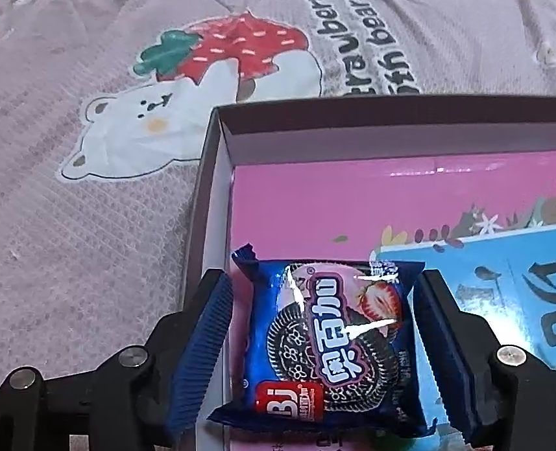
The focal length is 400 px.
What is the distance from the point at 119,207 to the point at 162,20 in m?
0.18

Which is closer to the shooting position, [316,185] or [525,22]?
[316,185]

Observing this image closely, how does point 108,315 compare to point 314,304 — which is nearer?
point 314,304

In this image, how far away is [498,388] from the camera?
0.222 ft

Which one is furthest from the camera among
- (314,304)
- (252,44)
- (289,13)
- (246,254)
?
(289,13)

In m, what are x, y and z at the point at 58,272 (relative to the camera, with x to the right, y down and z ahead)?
(-0.099, 0.024, 0.161)

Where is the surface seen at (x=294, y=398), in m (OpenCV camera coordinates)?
(0.004, 0.050, 0.107)

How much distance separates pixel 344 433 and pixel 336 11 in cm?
27.6

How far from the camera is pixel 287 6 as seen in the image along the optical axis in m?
0.28

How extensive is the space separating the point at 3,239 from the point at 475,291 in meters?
0.22

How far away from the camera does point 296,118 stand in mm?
175

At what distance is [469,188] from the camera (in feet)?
0.55

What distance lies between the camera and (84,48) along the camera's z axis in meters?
0.27

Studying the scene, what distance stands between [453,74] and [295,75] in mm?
101

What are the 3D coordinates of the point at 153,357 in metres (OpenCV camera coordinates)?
(-0.027, 0.029, 0.082)

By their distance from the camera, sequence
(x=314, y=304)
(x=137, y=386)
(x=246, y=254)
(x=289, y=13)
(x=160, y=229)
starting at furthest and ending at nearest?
(x=289, y=13), (x=160, y=229), (x=246, y=254), (x=314, y=304), (x=137, y=386)

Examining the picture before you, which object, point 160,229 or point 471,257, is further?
point 160,229

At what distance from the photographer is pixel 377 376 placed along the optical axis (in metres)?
0.11

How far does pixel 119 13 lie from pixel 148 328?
0.28 metres

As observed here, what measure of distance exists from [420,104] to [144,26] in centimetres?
22.6

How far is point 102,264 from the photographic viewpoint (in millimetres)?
163

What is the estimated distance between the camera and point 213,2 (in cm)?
29.2

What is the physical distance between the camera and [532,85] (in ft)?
0.70
